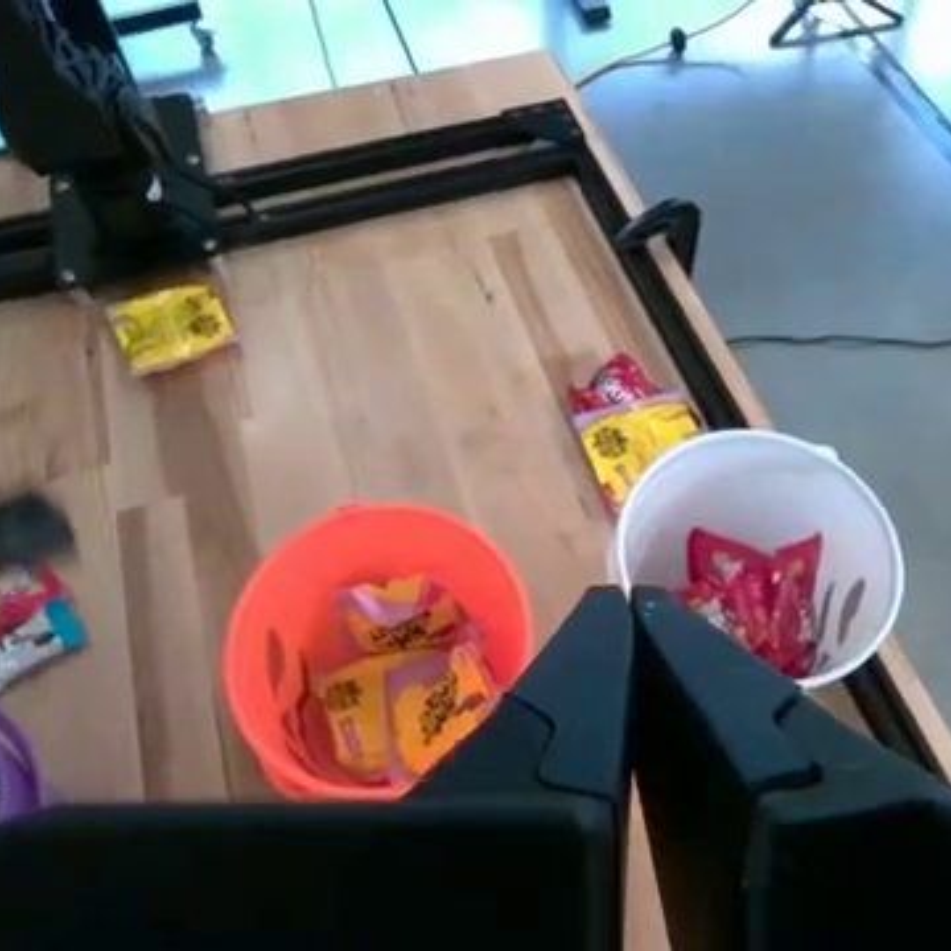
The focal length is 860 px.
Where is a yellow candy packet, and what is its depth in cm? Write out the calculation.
Pixel: (173, 326)
Endpoints: (119, 344), (224, 309)
Size in the image = √((224 − 119)² + (344 − 309)²) = 111 px
Real size ≈ 8.0 cm
Depth = focal length × real size ÷ size in the image = 860 × 8.0 ÷ 111 = 62.0 cm
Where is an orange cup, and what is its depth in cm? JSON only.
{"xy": [371, 542], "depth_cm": 46.0}
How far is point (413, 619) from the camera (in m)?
0.480
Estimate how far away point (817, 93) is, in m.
2.236
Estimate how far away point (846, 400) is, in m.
1.710
